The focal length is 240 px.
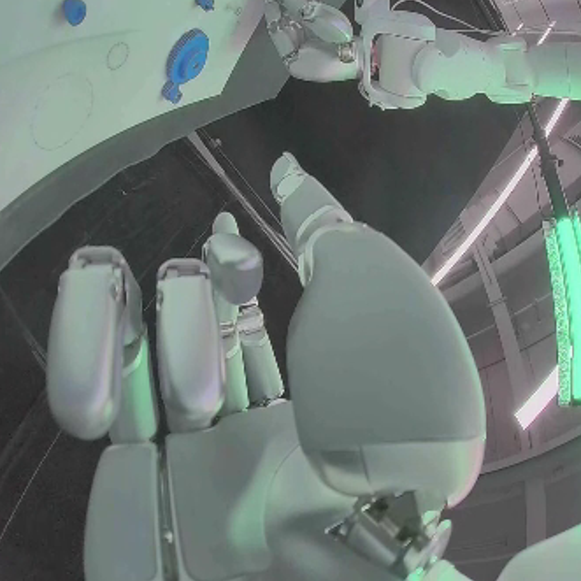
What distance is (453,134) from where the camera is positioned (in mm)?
977

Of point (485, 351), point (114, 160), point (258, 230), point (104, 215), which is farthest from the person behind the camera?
point (485, 351)

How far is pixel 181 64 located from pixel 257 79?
0.345 meters

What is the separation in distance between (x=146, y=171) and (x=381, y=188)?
3.514 feet

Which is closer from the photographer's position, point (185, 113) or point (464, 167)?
point (185, 113)

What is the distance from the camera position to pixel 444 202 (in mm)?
1136

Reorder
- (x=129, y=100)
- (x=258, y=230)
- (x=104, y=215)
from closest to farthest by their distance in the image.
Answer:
(x=129, y=100)
(x=104, y=215)
(x=258, y=230)

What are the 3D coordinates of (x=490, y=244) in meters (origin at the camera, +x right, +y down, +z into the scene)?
(2.544, -0.405, 2.348)

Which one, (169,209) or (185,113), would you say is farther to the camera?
(169,209)

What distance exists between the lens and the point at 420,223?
119.1cm

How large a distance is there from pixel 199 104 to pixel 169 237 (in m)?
0.512

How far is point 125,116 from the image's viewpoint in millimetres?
201

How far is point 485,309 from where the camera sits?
2.234 metres

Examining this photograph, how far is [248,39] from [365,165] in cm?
91.5

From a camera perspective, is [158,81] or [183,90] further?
[183,90]

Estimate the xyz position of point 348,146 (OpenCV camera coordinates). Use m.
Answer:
(0.286, -0.558, 1.045)

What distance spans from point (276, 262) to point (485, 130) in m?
1.334

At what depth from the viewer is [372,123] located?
992 millimetres

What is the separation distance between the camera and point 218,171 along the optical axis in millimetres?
851

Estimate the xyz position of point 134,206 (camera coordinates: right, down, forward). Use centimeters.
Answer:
(-50.8, -21.0, 64.7)

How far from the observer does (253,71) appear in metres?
0.421

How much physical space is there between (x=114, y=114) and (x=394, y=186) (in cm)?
122.2

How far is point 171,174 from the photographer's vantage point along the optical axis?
2.437 ft
